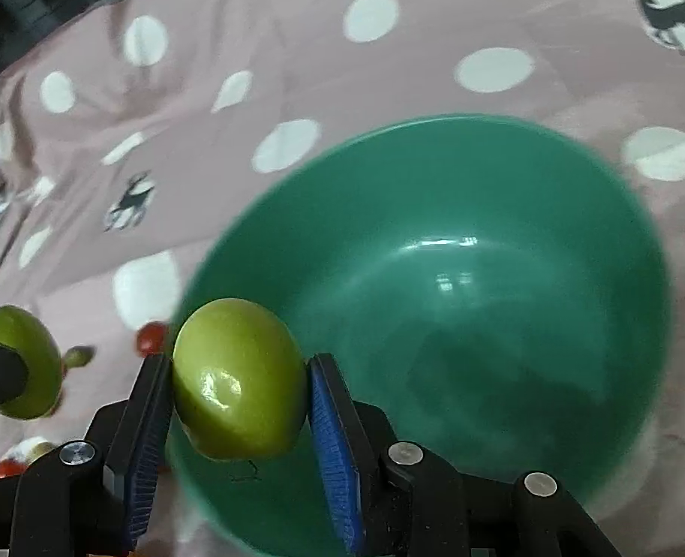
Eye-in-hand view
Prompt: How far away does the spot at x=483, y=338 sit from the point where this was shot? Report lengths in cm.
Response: Close to 22.8 centimetres.

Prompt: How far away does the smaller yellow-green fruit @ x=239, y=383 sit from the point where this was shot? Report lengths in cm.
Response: Close to 10.3 centimetres.

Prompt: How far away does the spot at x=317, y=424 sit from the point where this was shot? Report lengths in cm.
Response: Close to 10.7 centimetres.

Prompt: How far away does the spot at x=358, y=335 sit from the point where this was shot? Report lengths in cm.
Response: Close to 25.5 centimetres.

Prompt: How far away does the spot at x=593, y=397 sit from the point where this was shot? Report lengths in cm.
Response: Close to 17.6 centimetres.

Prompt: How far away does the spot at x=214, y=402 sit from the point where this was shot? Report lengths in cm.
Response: Close to 10.3 centimetres.

